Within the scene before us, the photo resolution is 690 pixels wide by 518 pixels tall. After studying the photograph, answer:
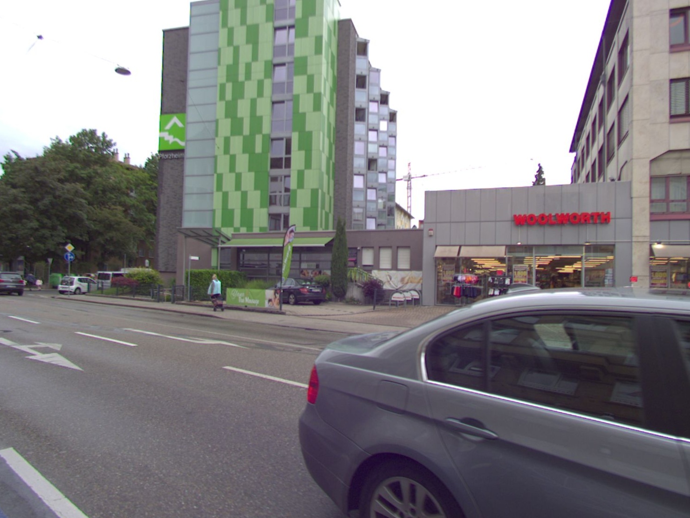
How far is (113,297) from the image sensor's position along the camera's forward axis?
32.5 meters

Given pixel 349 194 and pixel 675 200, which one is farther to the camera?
pixel 349 194

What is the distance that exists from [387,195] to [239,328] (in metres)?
34.9

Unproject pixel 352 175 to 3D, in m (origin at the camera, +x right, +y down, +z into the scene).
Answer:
(0.56, -6.47, 37.26)

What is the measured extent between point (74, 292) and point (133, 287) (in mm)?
11182

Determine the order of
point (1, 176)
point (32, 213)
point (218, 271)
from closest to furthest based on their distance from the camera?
point (218, 271)
point (32, 213)
point (1, 176)

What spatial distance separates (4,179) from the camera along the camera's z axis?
183 feet

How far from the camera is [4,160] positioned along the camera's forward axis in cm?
5636

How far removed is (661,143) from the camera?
2001cm

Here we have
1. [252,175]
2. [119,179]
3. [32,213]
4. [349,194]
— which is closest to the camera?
[252,175]

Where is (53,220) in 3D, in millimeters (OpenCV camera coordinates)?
(-30450, -3932, 48237)

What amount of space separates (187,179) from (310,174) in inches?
385

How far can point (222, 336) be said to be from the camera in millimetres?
11474

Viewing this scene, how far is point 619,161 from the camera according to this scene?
908 inches

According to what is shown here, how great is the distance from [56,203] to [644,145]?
5122 cm

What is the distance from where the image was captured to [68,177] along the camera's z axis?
56382 mm

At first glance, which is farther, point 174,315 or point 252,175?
point 252,175

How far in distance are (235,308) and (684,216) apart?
2013 centimetres

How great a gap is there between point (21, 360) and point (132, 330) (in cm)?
456

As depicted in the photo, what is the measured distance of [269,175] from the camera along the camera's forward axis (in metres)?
33.1

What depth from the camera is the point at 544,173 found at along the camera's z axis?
6637 cm

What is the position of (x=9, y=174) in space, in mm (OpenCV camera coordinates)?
(-40471, -9837, 55736)

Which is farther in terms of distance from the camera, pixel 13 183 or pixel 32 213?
pixel 13 183
